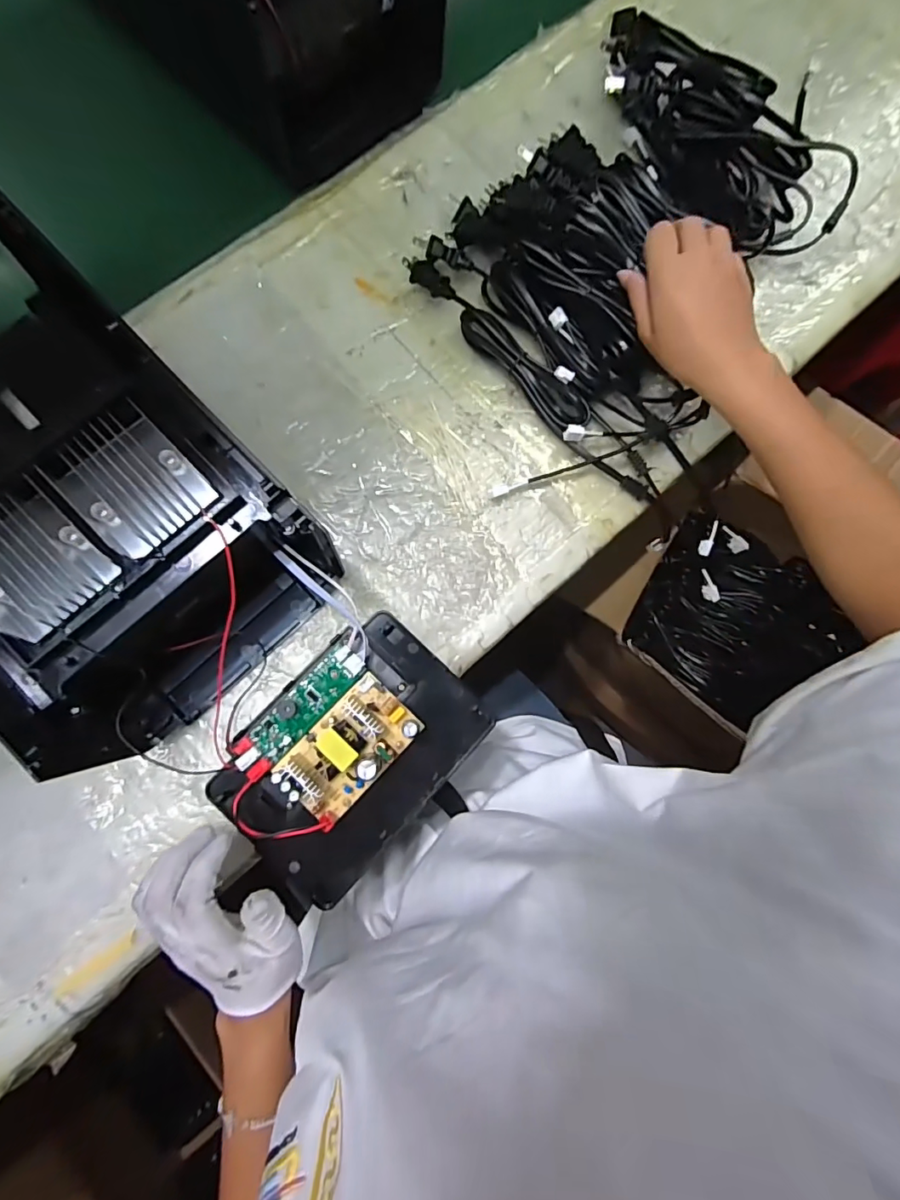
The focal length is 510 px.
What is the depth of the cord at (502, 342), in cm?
44.8
